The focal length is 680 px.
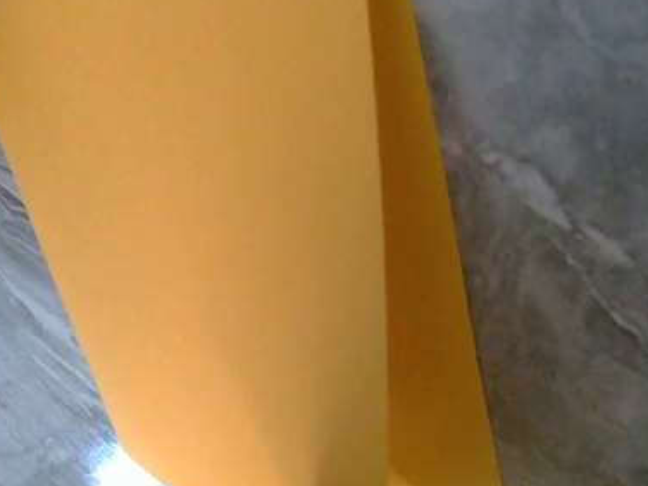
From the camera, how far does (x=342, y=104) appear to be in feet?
0.24

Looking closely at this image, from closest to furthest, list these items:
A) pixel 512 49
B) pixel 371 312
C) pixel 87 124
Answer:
1. pixel 512 49
2. pixel 371 312
3. pixel 87 124

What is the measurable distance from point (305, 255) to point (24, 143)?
0.226ft

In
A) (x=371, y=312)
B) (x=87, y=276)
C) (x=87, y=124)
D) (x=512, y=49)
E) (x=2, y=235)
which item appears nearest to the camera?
(x=512, y=49)

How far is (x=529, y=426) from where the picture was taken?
0.08 meters

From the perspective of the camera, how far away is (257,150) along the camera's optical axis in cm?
8.7

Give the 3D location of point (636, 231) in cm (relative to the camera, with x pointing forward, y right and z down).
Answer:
(6.0, 2.8, -0.1)

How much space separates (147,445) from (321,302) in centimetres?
8.5

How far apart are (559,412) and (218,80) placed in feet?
0.19

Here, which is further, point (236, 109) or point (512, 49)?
point (236, 109)

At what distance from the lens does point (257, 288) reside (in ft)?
0.33

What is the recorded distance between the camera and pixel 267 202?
3.53 inches

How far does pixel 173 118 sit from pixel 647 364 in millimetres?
67

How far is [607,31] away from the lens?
0.06m

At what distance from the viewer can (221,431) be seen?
0.414 ft

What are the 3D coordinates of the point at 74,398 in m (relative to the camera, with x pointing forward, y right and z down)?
(0.179, -0.066, 0.042)

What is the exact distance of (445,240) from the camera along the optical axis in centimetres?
7.4

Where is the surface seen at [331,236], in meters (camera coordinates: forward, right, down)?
(0.084, 0.001, -0.001)

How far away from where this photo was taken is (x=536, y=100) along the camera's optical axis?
6.1 centimetres

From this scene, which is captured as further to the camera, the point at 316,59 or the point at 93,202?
the point at 93,202

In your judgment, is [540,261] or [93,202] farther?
[93,202]

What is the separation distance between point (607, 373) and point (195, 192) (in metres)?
0.06
